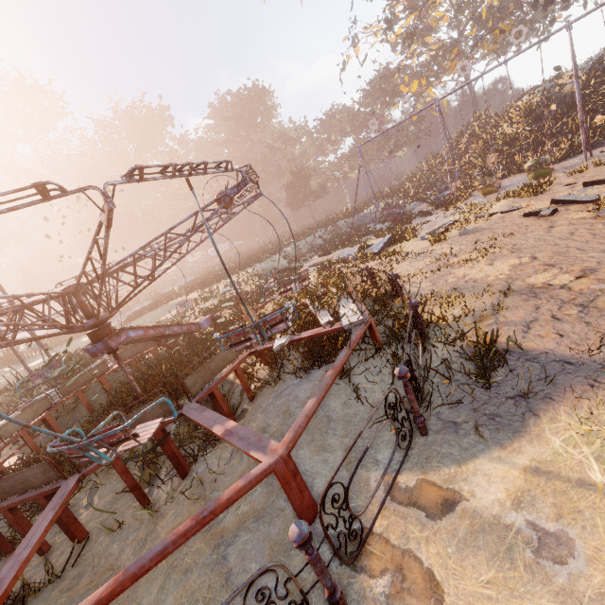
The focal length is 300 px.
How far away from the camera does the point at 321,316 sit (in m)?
6.44

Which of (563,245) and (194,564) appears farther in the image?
(563,245)

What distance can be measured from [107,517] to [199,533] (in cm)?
270

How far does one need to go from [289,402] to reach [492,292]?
14.3 ft

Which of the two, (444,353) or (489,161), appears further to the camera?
(489,161)

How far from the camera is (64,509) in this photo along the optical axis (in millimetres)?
4656

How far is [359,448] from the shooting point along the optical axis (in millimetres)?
3994

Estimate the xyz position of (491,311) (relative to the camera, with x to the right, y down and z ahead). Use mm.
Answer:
(3319, 158, 5324)

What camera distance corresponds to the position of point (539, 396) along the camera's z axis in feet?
11.3

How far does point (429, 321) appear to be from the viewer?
18.6 feet

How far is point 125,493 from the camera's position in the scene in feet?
18.8

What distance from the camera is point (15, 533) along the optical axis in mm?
5410

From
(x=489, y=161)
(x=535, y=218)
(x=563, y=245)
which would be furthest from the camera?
(x=489, y=161)

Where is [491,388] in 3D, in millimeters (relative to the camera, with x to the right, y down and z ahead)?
(2410, 1105, 3865)

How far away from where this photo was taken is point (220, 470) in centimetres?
498

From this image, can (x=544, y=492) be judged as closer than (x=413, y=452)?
Yes

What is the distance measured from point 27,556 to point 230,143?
64.7 meters

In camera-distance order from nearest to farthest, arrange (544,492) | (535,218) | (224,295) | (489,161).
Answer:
(544,492) → (535,218) → (224,295) → (489,161)

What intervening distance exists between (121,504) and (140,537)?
4.00 feet

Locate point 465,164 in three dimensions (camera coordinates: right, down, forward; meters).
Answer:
(14.57, -12.38, 27.03)

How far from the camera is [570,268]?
5.57 m

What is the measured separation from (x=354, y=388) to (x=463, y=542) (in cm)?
240

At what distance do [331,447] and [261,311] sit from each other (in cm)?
765
